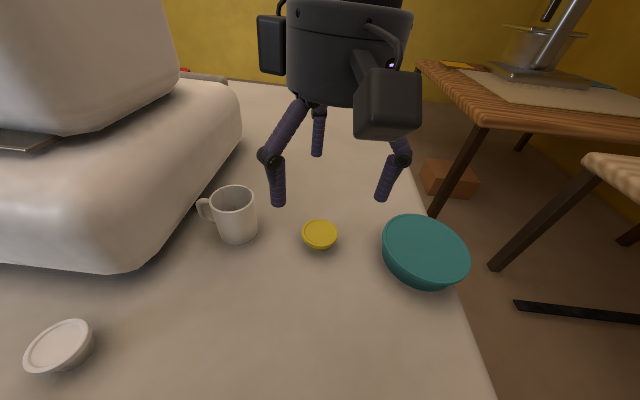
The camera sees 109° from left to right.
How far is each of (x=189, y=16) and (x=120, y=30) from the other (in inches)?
161.58

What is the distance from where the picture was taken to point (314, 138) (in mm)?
266

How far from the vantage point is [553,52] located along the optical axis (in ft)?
5.399

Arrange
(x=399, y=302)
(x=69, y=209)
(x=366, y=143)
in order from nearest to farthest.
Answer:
(x=69, y=209), (x=399, y=302), (x=366, y=143)

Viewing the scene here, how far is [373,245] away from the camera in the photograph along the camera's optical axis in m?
0.493

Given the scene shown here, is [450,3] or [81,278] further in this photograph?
[450,3]

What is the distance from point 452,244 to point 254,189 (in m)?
0.467

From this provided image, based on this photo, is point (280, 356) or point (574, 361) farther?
point (574, 361)

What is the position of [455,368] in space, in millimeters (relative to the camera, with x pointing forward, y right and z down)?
(336, 198, 246)

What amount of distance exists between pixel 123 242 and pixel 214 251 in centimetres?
14.5

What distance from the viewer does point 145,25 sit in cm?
39.6

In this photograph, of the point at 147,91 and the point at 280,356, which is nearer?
the point at 280,356

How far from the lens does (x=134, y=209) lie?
0.333 metres

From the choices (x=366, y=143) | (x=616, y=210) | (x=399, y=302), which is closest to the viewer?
(x=399, y=302)

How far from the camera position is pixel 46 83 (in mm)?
284

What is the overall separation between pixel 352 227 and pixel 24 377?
1.737ft

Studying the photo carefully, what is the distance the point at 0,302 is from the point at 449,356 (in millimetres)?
686

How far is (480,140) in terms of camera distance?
121.0 cm

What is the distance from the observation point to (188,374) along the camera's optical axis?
0.305 metres

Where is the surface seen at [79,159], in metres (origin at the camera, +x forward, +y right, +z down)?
(0.321, -0.335, -0.056)

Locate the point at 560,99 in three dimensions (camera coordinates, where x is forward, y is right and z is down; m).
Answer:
(1.428, 1.491, -0.623)

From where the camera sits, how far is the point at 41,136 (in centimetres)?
32.8

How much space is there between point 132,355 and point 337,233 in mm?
361
